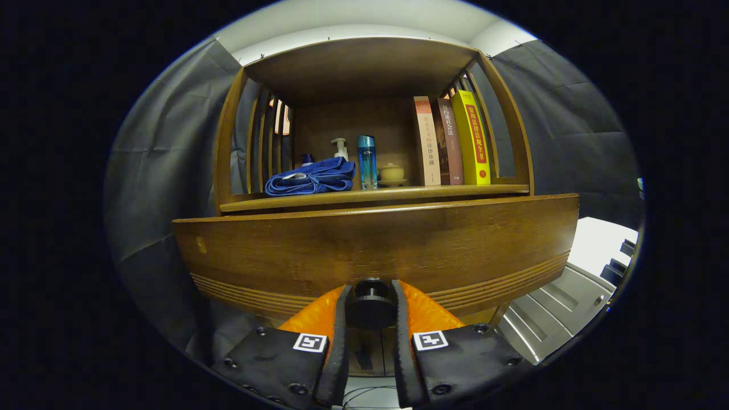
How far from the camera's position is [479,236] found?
15.3 cm

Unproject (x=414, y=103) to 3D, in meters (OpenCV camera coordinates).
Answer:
(0.120, -0.336, 0.410)

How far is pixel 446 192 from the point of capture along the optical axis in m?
0.242

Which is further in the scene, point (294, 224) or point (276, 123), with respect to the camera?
point (276, 123)

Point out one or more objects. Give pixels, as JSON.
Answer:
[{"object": "pale white ceiling", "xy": [364, 16]}]

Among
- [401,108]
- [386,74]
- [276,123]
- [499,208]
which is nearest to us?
[499,208]

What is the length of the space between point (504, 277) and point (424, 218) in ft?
0.429

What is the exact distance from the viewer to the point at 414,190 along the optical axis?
0.246m

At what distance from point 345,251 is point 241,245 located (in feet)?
0.367

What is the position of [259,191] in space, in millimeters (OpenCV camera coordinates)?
(-276, -62, 412)

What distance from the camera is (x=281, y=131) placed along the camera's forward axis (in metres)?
0.502

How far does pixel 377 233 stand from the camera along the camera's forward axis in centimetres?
15.3

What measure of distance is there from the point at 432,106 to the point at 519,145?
0.995 ft

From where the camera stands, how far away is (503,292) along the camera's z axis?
0.153m

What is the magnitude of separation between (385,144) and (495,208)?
52.1 centimetres

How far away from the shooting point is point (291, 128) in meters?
0.574

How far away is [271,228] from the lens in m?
0.154

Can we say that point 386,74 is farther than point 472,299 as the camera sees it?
Yes
